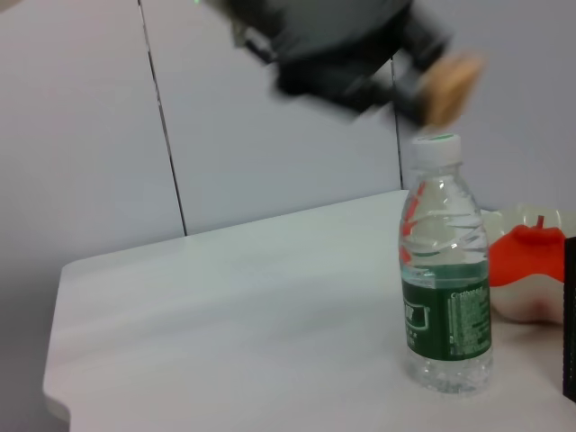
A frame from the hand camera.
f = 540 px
Tell me the distance between pixel 186,202 and pixel 216,151. Measure in millimetres.
=> 96 mm.
I need the actual distance from pixel 31,111 to pixel 278,137, not the on-screen one. Measure in millimetres.
=> 375 mm.
Is the gap between the camera and pixel 278,137 smaller than 400 mm?
=> No.
How much distance separates the camera from pixel 221,86? Measure in millimetres.
=> 871 mm.
Pixel 43,193 — depth? Measure in millimetres.
=> 822 mm.
distance camera pixel 216,151
Measure in millimetres.
=> 892 mm.
